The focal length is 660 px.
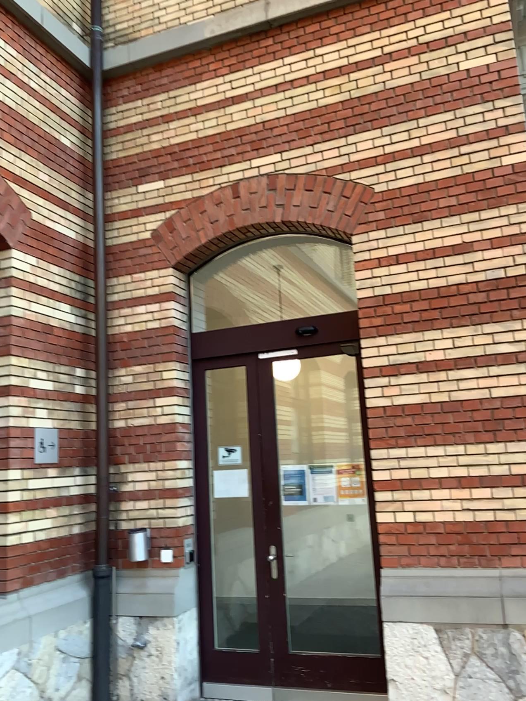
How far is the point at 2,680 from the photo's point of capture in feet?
12.9

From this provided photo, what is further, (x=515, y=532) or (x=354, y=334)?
(x=354, y=334)

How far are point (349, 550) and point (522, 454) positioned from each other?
1489 mm

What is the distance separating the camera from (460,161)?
4.57m

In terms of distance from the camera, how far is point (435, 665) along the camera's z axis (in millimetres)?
4087

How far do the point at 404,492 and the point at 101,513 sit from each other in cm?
221

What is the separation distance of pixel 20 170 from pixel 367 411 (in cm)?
306

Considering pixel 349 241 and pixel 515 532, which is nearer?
pixel 515 532

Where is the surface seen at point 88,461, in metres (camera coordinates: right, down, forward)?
(-1.30, 0.83, 4.95)

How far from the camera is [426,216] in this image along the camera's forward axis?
461cm

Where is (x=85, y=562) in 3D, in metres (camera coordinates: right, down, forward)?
(-1.27, 1.52, 4.76)

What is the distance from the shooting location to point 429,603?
13.7ft

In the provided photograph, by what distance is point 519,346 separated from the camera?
14.0 feet

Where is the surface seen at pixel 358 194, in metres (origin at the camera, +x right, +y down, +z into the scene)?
(0.70, -1.15, 4.82)

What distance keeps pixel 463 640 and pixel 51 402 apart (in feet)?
10.6

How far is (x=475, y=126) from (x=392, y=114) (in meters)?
0.64

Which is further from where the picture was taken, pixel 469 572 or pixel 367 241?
pixel 367 241

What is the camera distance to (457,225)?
14.8 ft

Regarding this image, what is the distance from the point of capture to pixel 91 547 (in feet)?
15.8

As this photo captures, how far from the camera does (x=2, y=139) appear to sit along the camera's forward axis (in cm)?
467

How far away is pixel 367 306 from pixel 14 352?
8.31 feet
